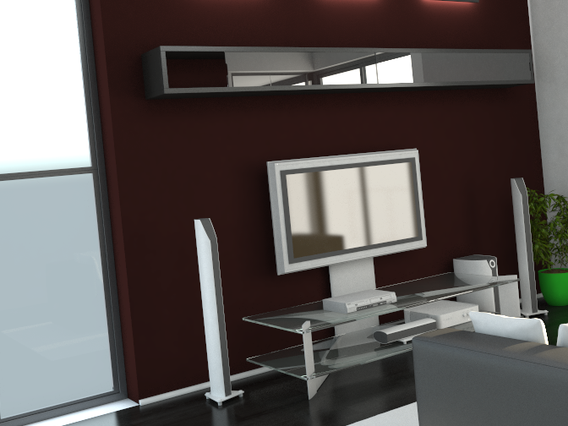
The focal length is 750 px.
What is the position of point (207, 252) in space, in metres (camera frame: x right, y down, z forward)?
(-0.49, 0.25, 4.77)

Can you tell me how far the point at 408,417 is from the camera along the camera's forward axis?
4.19 metres

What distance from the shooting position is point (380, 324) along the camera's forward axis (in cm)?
595

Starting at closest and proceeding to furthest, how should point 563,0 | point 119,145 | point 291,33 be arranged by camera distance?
1. point 119,145
2. point 291,33
3. point 563,0

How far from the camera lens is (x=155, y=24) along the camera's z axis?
16.3 ft

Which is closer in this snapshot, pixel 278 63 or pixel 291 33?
pixel 278 63

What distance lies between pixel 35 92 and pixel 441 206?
346 cm

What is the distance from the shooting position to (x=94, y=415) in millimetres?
4792

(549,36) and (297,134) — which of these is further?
(549,36)

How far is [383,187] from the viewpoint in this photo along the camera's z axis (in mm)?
5817

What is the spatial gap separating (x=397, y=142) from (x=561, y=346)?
3.40 meters

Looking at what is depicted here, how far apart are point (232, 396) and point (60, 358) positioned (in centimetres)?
114

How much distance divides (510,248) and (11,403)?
445 cm

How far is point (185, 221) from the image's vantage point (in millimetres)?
5104

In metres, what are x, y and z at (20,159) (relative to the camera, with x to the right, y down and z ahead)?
(-1.66, -0.34, 4.71)

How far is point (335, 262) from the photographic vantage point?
18.2 ft

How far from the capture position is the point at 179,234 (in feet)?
16.7

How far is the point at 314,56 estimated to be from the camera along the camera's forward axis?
5331mm

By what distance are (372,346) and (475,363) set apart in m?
2.32

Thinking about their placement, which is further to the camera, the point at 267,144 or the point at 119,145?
the point at 267,144

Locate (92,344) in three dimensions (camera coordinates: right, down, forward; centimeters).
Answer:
(-126, 86, 497)

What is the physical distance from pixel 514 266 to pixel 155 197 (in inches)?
142

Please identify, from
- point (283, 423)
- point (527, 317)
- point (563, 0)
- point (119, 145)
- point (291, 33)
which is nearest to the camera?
point (283, 423)
